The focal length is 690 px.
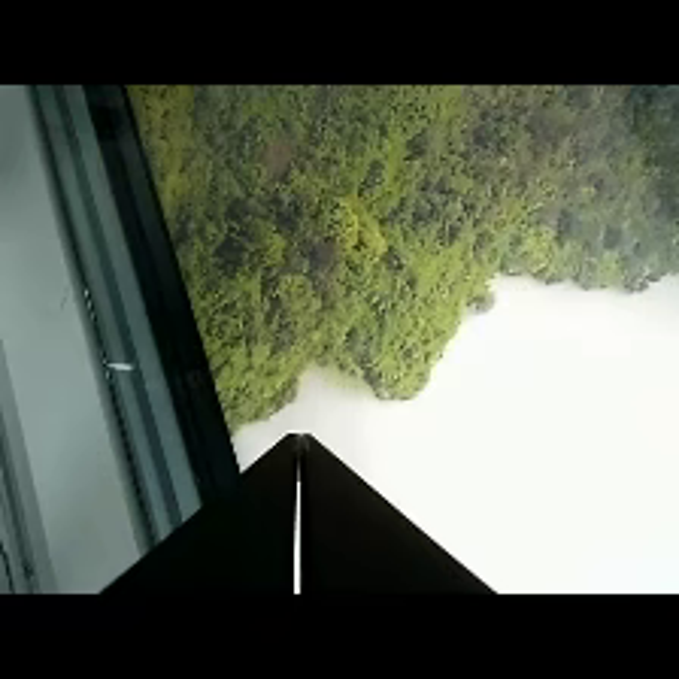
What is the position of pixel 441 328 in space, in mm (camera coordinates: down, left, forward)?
(-29, -90, 426)

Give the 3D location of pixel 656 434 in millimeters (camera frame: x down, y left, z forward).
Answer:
(32, -198, 382)

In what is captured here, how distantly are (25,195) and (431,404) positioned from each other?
0.33m

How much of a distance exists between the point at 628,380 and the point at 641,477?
0.05 m

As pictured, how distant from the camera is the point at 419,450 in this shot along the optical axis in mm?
418

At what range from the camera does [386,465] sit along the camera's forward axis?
419mm

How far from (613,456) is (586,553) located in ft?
0.18

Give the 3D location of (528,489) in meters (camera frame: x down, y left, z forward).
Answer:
(0.065, -0.134, 0.398)

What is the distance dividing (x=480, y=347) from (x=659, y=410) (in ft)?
0.34

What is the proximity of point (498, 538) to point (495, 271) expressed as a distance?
0.519 ft

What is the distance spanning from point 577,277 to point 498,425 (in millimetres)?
98

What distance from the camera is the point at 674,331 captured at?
387mm

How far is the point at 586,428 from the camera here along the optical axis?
0.40 m

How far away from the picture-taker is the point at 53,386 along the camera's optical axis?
0.49 meters

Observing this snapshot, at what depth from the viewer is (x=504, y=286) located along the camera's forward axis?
0.42 meters

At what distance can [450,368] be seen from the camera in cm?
42.1

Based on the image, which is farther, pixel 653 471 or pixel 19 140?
pixel 19 140

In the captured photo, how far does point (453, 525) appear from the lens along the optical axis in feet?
1.32

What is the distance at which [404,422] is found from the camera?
1.385 feet

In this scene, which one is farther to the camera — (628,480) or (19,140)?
(19,140)
